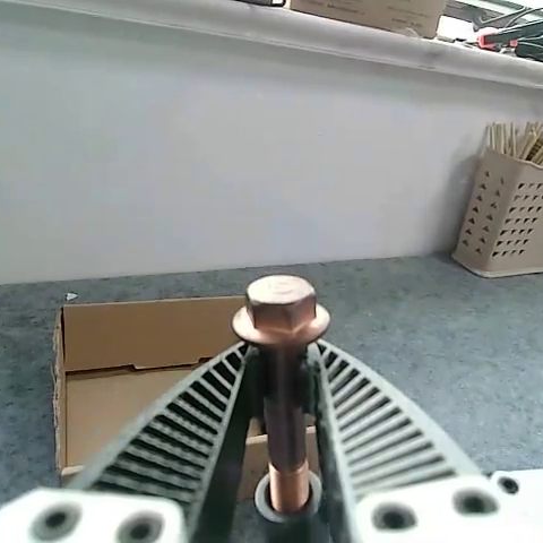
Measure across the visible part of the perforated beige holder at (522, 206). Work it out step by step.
Physical span ≈ 15.6 cm
Opposite edges: (504, 275), (535, 165)
Span in pixels = √((535 - 504)² + (275 - 165)²) = 114 px
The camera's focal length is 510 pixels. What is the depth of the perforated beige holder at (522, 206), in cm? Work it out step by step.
Depth = focal length × physical span / span in pixels = 510 × 15.6 / 114 = 69.8 cm
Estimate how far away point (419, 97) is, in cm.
57.9
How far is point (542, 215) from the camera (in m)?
0.691
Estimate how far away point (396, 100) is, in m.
0.567
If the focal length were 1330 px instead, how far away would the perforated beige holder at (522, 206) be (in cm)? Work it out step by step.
Depth = focal length × physical span / span in pixels = 1330 × 15.6 / 114 = 182.0 cm
